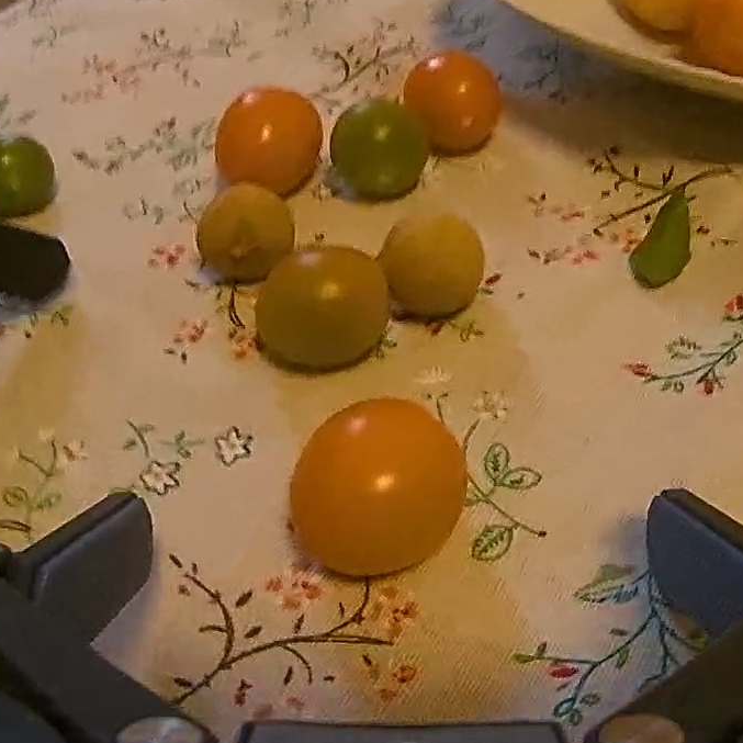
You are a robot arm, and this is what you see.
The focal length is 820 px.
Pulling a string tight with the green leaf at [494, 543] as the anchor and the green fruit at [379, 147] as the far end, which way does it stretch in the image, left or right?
Left

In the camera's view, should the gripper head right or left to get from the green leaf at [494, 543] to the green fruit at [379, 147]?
Left

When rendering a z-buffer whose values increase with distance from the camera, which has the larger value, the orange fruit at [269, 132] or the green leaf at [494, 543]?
The orange fruit

